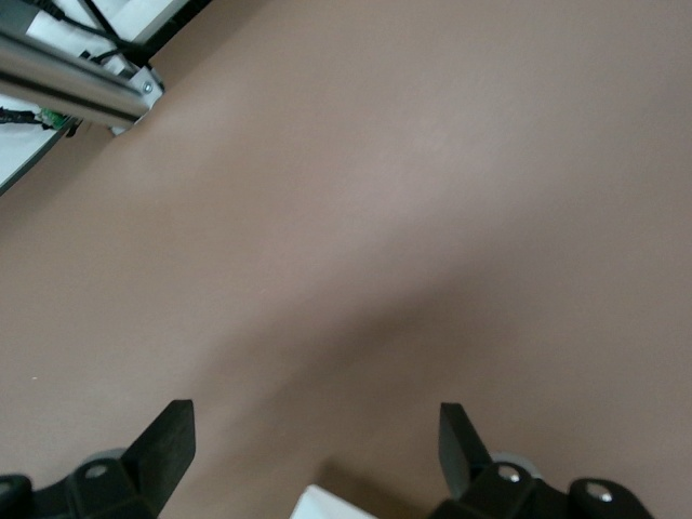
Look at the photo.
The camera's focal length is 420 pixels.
Between the surface at (174, 463) and the surface at (654, 479), the one that lies farther from the camera is the surface at (654, 479).
The estimated distance from the surface at (654, 479) to the surface at (40, 65) is 65.8 cm.
The surface at (644, 317) appears at a camera distance of 39.8 cm.
The real-world distance between the surface at (174, 463) and the surface at (522, 194) is approximately 37.4 cm.
The distance from the camera to the surface at (5, 261) is 50.7 cm.
Looking through the camera, the surface at (47, 211) is about 49.0 cm away.
From where the picture was taken, the surface at (522, 194) is about 40.3 cm away.
